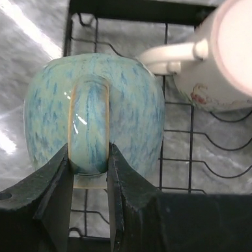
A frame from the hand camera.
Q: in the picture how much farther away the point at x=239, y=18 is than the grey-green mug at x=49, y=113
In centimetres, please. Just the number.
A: 6.9
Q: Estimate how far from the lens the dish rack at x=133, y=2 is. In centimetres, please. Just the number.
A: 28.3
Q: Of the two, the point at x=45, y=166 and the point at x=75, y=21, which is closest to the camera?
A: point at x=45, y=166
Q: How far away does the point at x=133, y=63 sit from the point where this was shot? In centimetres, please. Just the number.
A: 17.0
